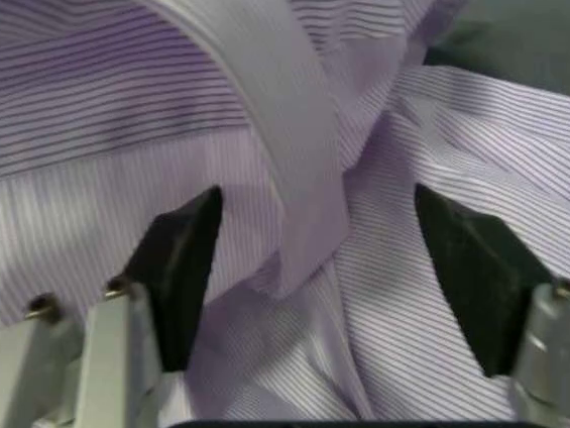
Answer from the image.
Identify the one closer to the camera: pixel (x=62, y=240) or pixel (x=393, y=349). pixel (x=62, y=240)
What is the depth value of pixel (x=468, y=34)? 27.2 cm
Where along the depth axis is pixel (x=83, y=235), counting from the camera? 11.9 cm
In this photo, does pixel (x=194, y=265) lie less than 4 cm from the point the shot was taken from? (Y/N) N
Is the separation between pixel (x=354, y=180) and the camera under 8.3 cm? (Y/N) N
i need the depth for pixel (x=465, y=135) 17.3 cm
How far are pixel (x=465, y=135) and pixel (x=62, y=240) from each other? 18.9 cm
